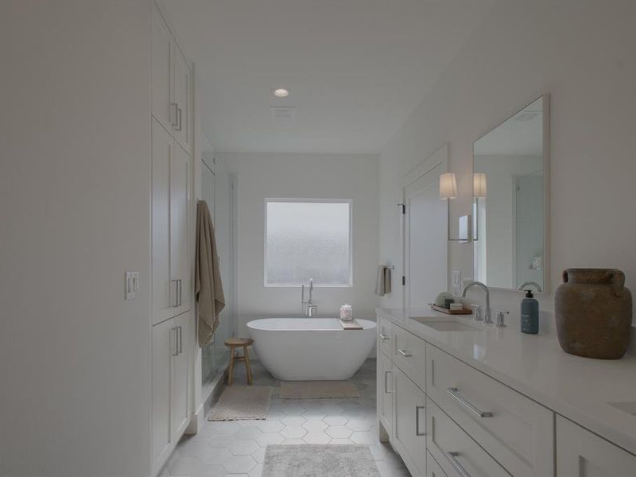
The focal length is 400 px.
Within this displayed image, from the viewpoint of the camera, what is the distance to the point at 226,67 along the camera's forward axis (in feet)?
9.20

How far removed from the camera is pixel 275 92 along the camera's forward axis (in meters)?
3.22

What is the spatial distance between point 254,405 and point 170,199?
202 centimetres

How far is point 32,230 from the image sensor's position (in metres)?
1.07

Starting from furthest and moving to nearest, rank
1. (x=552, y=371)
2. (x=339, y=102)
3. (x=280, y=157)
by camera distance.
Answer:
(x=280, y=157), (x=339, y=102), (x=552, y=371)

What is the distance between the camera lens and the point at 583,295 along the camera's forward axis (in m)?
1.32

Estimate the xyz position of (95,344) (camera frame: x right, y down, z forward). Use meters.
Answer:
(-0.79, 0.38, 1.40)

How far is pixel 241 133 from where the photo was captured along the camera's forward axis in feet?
13.8

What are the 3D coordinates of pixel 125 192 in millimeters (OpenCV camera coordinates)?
(-819, -194, 1672)

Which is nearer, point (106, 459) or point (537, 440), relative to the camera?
point (537, 440)

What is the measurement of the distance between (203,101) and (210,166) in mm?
699

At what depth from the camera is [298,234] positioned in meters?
5.12

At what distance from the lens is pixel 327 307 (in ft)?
16.4

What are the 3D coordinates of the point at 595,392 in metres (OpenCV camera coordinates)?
(0.65, 0.36, 0.97)

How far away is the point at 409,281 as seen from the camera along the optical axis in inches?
150

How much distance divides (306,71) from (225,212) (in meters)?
2.19

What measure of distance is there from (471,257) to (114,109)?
2.07 metres

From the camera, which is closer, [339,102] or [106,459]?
[106,459]

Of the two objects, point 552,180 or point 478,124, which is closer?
point 552,180

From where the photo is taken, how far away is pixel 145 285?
6.28 ft

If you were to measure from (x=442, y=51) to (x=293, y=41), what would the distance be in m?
0.96

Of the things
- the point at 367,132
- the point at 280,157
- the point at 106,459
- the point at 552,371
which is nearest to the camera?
the point at 552,371

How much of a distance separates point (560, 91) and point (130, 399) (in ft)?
7.25
